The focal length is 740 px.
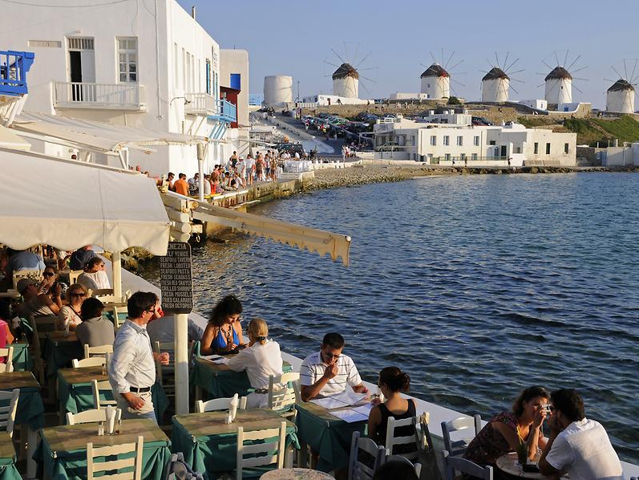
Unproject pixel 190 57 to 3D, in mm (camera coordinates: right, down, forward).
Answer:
(-6453, -9119, 37080)

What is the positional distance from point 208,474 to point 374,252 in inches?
1019

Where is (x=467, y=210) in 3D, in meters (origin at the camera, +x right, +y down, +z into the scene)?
(10.90, -2.15, 54.44)

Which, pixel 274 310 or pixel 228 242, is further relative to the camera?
pixel 228 242

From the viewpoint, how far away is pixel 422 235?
38236mm

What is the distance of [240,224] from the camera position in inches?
296

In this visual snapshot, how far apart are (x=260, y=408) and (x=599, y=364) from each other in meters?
10.7

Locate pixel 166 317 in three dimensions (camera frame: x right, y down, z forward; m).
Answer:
(-1.85, 0.94, 8.97)

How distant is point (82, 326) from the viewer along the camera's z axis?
8226 mm

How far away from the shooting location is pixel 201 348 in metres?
8.64

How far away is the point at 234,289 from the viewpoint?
21.8 metres

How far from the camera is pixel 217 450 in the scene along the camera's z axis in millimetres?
5799

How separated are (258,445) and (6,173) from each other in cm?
296

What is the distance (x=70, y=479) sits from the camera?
5333 millimetres

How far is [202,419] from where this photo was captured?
6.14m

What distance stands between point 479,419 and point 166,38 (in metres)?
27.2

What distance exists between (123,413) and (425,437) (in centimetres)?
263

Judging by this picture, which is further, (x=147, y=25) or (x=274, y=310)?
(x=147, y=25)

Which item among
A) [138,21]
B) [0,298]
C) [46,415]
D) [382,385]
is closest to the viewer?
[382,385]

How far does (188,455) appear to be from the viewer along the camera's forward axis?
5772 millimetres

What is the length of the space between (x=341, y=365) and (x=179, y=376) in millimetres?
1593

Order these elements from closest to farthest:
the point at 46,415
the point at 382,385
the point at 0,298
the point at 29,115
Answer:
the point at 382,385 < the point at 46,415 < the point at 0,298 < the point at 29,115

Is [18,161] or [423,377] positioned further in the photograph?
[423,377]
